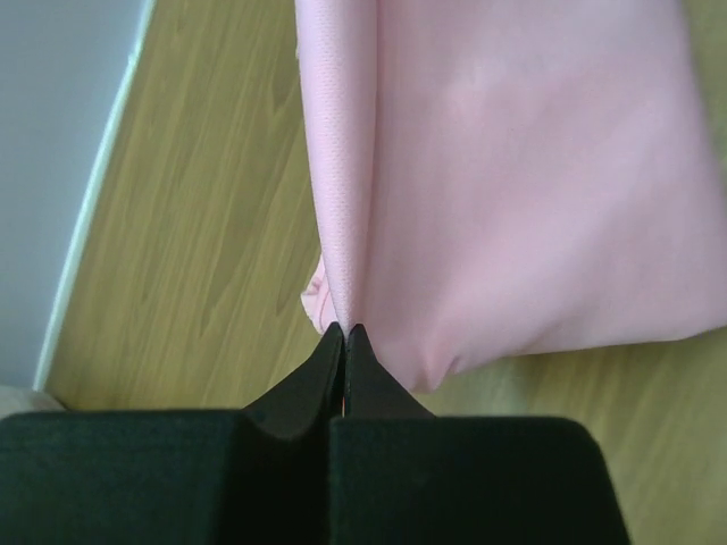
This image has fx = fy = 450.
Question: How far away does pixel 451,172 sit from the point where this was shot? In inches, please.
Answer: 7.1 inches.

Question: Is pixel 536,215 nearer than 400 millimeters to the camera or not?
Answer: Yes.

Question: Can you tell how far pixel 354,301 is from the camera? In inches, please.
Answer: 5.7 inches.

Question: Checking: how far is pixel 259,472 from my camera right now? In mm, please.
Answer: 42 millimeters.

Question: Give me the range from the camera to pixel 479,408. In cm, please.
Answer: 23.2 centimeters.

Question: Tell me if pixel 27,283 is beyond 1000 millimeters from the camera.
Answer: No.

